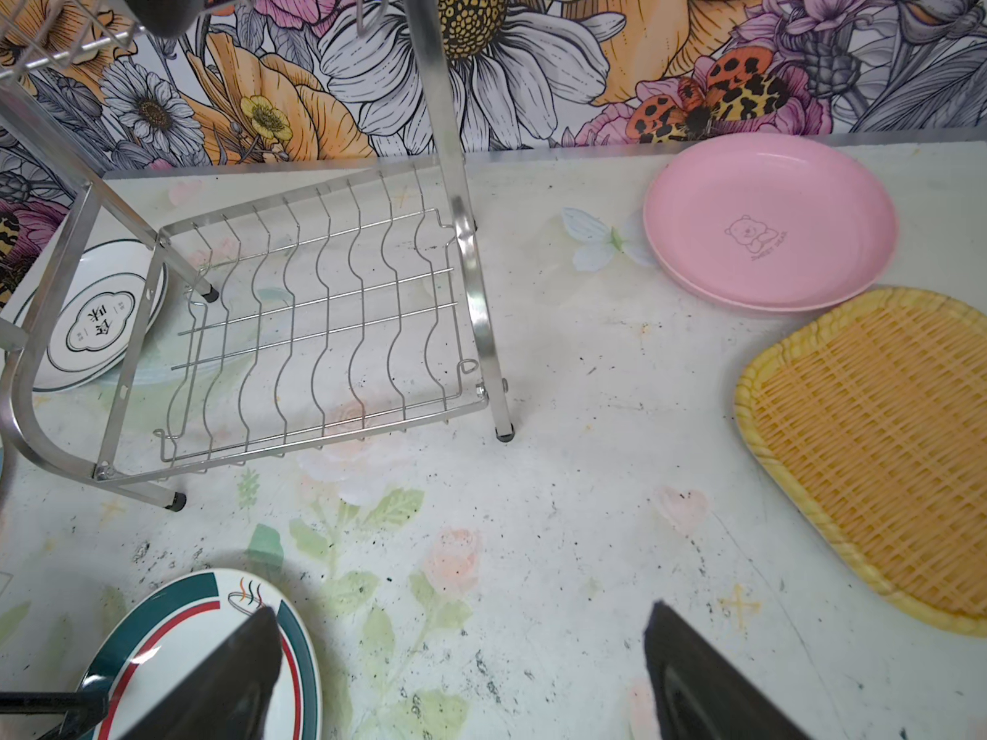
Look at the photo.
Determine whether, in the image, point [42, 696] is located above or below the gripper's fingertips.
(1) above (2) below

2

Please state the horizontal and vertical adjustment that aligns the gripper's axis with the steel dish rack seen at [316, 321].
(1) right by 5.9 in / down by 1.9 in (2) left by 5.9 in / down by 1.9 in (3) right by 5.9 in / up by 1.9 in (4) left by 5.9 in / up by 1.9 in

2

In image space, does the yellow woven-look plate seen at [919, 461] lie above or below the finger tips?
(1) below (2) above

2

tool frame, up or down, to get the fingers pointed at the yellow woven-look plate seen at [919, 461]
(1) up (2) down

2

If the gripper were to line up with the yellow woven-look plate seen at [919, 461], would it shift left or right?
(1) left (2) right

2

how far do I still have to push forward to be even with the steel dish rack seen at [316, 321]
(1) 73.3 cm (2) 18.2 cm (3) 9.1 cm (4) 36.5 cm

4

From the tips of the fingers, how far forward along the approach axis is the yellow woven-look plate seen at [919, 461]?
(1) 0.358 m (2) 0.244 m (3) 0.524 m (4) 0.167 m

4

